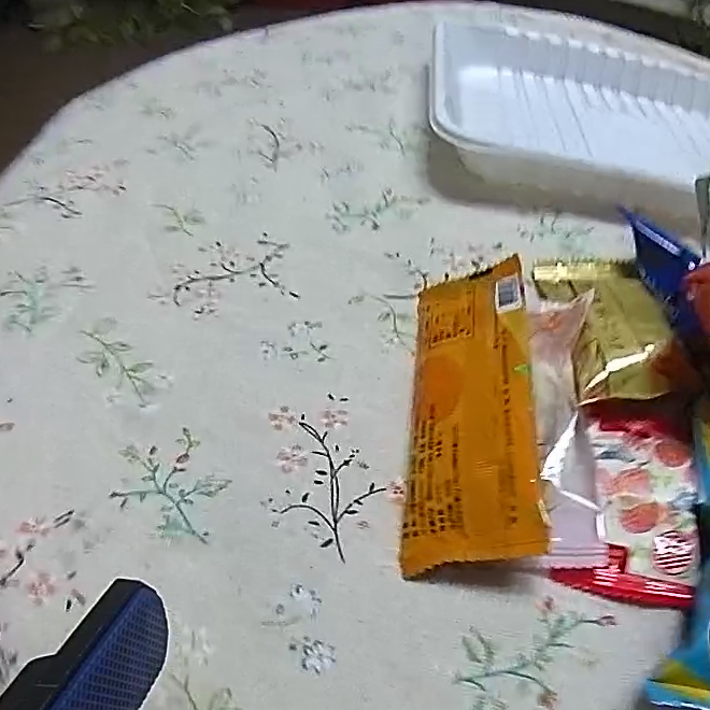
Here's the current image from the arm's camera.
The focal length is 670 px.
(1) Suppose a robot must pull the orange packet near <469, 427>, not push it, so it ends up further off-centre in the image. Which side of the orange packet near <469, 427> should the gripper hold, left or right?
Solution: right
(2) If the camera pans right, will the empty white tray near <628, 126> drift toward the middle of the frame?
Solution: yes
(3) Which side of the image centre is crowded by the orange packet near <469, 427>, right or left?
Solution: right
